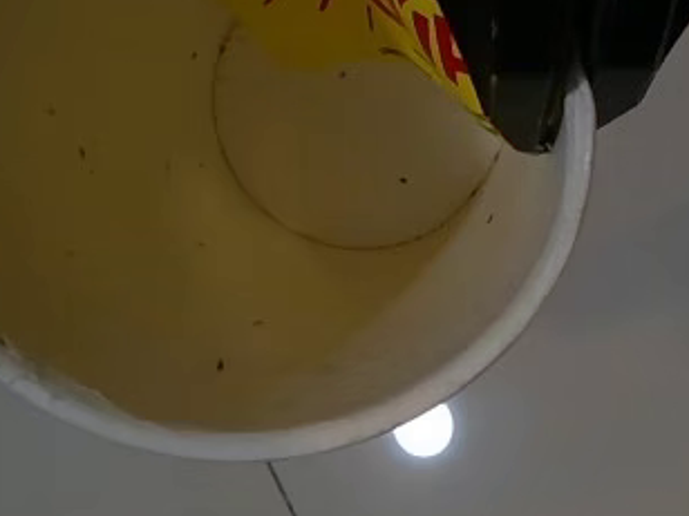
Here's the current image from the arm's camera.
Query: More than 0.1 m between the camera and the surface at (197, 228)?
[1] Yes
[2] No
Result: 1
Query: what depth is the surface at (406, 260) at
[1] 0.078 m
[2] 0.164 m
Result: 2
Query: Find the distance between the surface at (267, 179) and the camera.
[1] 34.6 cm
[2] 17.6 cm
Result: 2
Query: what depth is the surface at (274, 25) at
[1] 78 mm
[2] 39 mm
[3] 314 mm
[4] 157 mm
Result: 4
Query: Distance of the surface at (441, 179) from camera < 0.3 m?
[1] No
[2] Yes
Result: 2
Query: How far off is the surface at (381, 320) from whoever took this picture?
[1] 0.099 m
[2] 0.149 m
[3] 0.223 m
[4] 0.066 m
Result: 2
